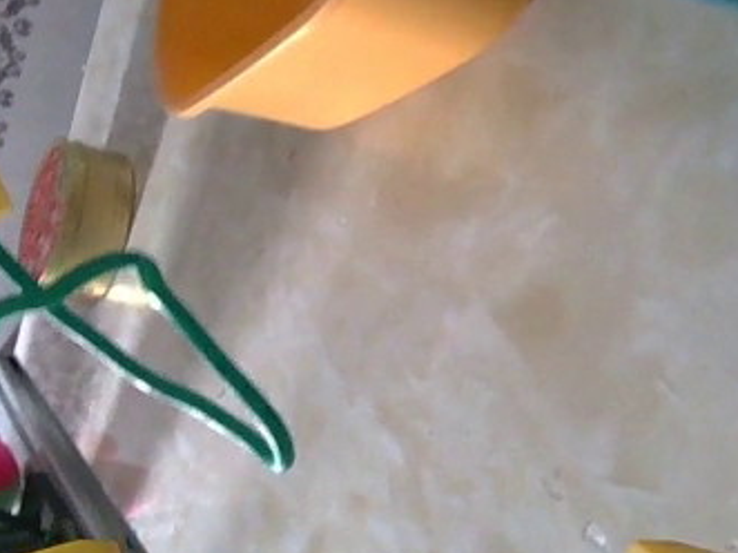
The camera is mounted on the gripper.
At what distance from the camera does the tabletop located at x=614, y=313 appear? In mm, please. 211mm
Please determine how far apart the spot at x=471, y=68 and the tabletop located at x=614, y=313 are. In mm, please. 101mm
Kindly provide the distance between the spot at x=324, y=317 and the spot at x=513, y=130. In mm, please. 106mm
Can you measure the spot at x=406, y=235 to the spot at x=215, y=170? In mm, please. 169mm
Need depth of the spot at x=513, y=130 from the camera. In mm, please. 253mm
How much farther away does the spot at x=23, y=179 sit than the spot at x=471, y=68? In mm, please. 456mm
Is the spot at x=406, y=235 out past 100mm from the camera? yes
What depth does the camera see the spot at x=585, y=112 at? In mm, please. 230mm
